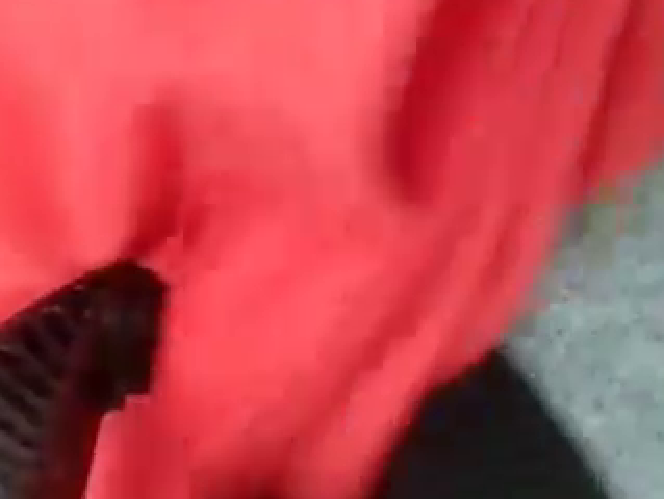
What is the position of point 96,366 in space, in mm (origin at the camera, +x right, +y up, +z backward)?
(-28, -14, -111)

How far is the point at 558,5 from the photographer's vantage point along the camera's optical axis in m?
0.094

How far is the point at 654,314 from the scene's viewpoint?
12.2cm

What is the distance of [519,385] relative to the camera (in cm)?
10.9

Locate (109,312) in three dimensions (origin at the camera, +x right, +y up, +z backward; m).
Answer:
(-0.027, -0.008, -0.113)

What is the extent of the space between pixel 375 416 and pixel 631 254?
0.037 m

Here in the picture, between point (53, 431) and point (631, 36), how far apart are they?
7.1cm

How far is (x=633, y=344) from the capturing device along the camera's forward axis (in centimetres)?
12.4

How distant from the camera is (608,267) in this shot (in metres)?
0.117

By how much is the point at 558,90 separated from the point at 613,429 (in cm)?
5.3

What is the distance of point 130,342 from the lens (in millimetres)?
114

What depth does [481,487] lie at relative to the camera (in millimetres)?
94

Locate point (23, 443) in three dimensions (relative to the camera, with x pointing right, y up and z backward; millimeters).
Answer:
(-31, -19, -94)

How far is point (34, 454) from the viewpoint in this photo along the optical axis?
93 mm

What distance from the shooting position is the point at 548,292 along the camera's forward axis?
11.9 cm

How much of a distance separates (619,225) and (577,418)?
0.097ft

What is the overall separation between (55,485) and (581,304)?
0.065 meters
